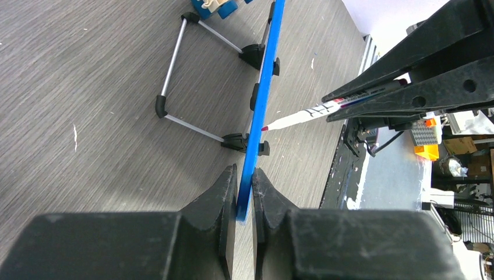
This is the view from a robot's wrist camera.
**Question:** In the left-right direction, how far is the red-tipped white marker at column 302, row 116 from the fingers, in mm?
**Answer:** 50 millimeters right

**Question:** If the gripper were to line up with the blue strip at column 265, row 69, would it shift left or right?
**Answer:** right

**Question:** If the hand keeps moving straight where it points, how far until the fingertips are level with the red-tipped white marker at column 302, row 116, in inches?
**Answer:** 2.8 inches

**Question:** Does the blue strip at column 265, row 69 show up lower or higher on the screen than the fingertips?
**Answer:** higher

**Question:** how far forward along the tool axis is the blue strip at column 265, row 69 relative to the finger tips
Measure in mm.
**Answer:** 48 millimeters

